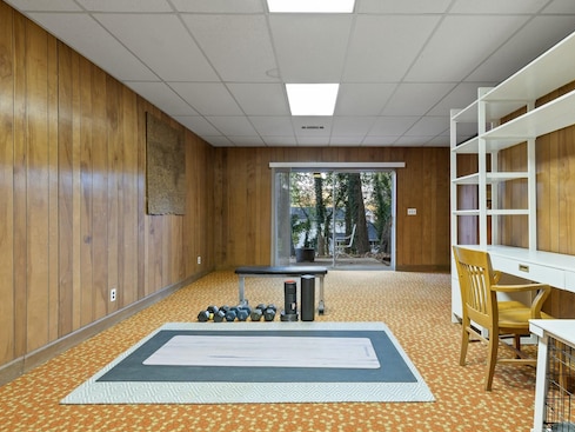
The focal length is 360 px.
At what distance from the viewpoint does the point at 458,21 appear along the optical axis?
2.39m

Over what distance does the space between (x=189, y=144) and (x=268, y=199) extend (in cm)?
192

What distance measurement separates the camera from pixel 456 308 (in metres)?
3.42

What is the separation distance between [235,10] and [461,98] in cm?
279

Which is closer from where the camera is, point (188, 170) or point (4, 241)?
point (4, 241)

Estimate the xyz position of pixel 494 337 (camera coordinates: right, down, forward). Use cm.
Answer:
(125, 73, 210)

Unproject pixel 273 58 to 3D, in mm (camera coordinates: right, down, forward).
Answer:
(-111, -1330, 3046)

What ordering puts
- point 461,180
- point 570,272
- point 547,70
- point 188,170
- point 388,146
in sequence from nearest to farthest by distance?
point 570,272 → point 547,70 → point 461,180 → point 188,170 → point 388,146

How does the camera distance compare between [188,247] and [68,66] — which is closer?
[68,66]

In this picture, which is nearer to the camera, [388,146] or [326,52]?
[326,52]

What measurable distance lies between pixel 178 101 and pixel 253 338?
285 centimetres

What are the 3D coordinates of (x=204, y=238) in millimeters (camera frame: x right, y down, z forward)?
(-1480, 399, 6600)

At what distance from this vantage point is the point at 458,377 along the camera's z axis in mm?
2315

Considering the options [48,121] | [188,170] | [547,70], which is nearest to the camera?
[547,70]

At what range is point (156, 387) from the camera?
227 cm

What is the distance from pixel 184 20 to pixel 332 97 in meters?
1.97

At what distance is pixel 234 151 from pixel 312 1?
16.6 ft

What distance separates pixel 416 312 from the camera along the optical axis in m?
3.92

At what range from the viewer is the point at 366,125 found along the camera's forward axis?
5.25 m

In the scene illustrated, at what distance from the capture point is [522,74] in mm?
2469

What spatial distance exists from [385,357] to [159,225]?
3284mm

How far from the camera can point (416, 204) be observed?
6965 millimetres

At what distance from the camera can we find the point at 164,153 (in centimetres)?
478
